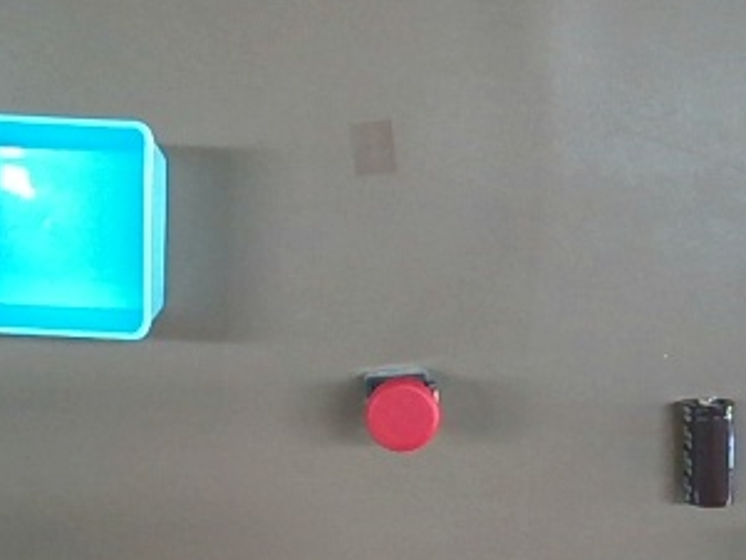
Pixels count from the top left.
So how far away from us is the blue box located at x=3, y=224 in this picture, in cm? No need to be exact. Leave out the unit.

55

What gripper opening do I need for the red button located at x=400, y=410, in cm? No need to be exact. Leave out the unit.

4

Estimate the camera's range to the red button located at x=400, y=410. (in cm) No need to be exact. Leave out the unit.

50

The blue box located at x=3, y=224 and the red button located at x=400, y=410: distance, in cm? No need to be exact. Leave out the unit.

25

